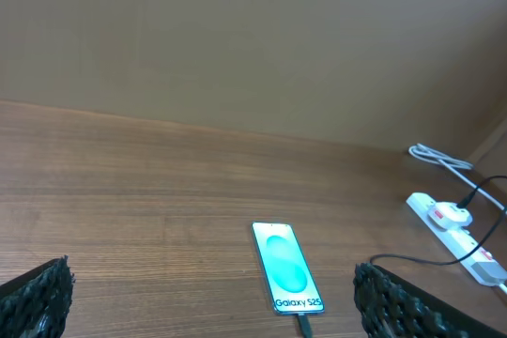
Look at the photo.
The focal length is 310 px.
To grab the phone at (296, 296), do I steer left or right?

right

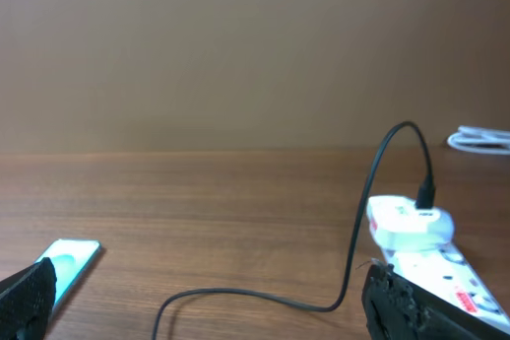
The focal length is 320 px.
To grab the white adapter at (407, 228), do I steer left or right?

right

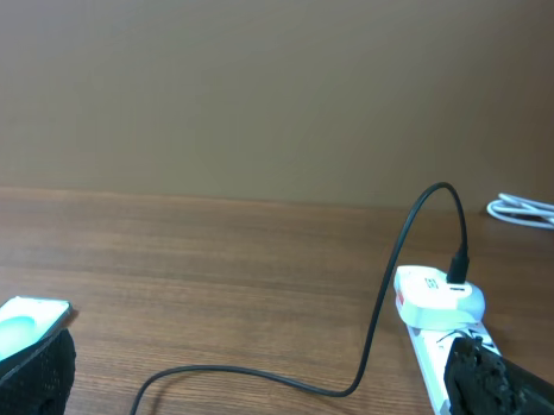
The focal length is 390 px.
To grab the phone at (29, 316), do I steer left or right?

left

